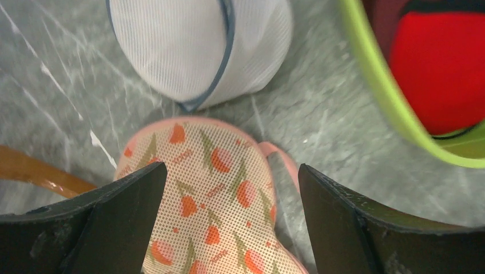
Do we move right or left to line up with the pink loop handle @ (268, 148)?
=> right
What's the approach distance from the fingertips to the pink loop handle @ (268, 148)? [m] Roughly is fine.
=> around 0.10 meters
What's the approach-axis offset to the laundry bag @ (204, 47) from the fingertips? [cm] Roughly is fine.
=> around 15 centimeters
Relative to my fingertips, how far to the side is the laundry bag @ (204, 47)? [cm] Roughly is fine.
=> left: 3 centimeters
